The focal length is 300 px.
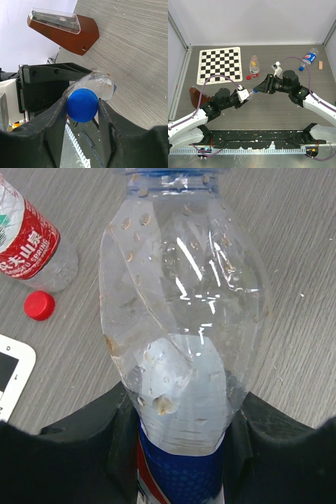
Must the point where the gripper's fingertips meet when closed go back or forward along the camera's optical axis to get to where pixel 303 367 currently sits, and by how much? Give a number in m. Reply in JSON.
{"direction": "forward", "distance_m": 0.098}

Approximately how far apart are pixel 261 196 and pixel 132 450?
290 millimetres

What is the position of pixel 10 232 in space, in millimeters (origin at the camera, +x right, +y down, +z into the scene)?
(-127, -83, 251)

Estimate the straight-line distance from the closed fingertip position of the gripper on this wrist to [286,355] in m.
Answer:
0.14

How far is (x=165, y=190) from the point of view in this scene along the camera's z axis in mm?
83

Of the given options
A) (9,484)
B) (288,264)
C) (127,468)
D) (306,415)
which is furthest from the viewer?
(288,264)

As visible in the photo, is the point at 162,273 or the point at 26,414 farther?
the point at 26,414

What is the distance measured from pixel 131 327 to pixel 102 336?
0.23m

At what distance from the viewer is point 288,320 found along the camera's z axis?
261 mm

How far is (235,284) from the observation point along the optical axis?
0.08 metres

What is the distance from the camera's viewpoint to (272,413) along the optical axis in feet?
0.29

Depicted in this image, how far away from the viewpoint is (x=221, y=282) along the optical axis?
0.08 metres

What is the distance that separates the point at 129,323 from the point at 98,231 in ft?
0.96

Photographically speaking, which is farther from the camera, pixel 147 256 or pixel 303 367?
pixel 303 367

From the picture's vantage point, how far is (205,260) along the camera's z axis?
80 mm

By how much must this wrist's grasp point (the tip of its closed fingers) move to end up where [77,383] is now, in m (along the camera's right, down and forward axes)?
(-0.095, 0.029, 0.155)

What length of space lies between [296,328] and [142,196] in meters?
0.21

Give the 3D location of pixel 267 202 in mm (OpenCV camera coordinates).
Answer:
(101, -135, 298)

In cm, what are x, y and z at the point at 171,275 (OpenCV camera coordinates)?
(0.1, -1.6, 8.0)

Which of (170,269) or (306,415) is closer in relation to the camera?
(170,269)

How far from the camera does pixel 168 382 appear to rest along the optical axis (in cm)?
8.1

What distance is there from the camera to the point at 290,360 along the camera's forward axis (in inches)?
9.91

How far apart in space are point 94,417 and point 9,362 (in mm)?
289

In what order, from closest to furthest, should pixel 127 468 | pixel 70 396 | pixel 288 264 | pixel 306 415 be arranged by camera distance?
pixel 127 468
pixel 306 415
pixel 288 264
pixel 70 396

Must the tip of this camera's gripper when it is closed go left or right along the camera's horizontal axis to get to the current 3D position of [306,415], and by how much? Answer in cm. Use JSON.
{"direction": "right", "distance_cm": 10.6}

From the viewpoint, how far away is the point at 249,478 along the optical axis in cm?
7.1

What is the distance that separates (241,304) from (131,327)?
3.1 cm
